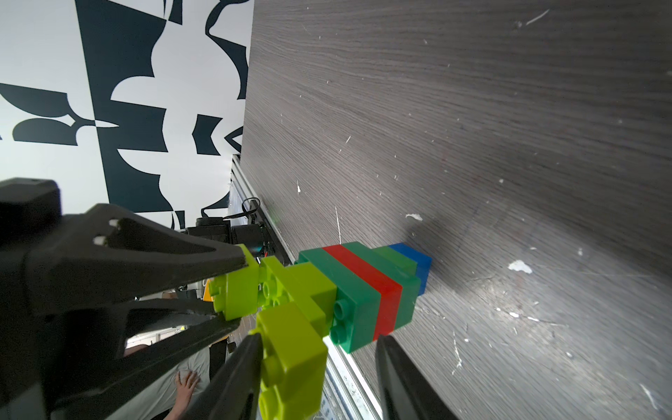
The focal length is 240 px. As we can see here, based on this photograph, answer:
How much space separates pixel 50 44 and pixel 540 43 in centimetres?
73.8

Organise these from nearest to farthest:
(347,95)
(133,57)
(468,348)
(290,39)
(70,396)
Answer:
(70,396) → (468,348) → (347,95) → (290,39) → (133,57)

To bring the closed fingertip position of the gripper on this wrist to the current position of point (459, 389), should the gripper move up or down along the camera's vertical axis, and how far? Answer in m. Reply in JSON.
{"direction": "down", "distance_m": 0.074}

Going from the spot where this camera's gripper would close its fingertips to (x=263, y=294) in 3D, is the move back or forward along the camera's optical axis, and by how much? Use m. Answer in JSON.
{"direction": "forward", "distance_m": 0.051}

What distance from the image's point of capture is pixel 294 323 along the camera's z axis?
0.331ft

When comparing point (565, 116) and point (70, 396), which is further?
point (565, 116)

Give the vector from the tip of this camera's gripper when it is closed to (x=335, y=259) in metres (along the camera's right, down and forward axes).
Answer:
(0.007, -0.020, 0.067)

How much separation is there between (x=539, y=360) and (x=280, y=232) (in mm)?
382

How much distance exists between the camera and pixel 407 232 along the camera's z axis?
0.209 metres

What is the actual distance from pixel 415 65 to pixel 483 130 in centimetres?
7.9

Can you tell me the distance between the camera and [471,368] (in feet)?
0.557

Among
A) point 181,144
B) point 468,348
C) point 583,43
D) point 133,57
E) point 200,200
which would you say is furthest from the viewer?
point 200,200

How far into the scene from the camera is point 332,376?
32.2cm

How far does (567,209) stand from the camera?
0.406ft

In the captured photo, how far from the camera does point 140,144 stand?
58.1cm

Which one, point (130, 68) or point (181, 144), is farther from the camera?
point (181, 144)

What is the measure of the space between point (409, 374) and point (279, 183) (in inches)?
15.57

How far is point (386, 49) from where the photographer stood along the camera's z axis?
21.8cm

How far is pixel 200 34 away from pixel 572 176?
0.684 m

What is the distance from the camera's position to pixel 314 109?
0.328 m

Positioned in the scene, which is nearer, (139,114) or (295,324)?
(295,324)

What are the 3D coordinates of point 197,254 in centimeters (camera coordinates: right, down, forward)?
(-6.8, 2.1, 12.6)

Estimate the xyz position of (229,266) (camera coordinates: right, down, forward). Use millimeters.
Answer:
(-53, 28, 132)

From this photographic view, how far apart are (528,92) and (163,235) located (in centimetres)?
22.2

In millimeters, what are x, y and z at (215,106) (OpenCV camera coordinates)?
(-285, -257, 617)

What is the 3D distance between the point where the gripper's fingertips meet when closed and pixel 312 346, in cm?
0.7

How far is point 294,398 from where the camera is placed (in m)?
0.087
